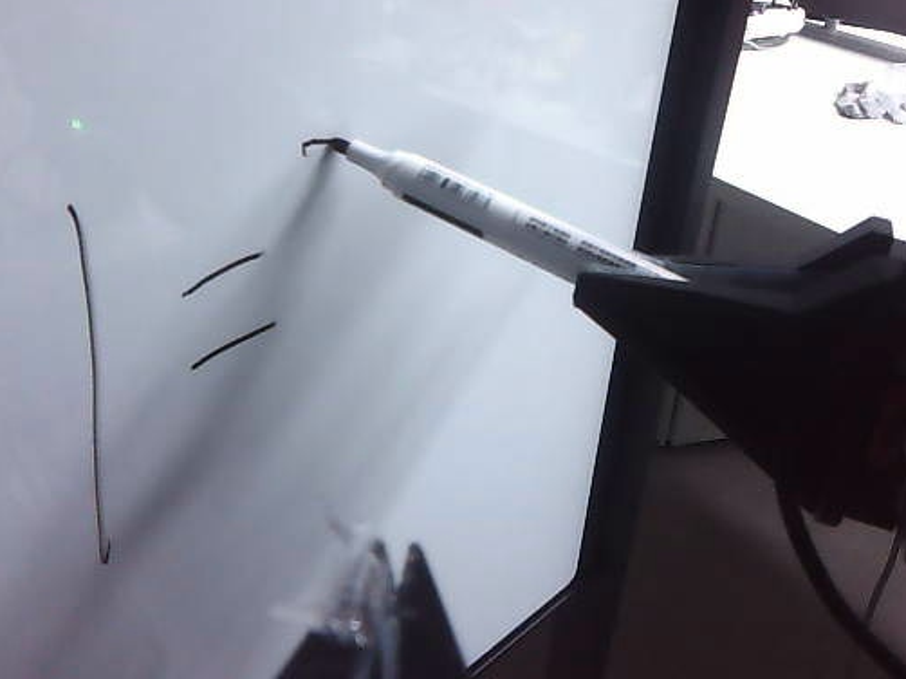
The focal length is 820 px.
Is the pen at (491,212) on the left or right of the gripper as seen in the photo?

right

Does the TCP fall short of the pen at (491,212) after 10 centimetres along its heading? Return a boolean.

true

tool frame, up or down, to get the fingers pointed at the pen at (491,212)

down

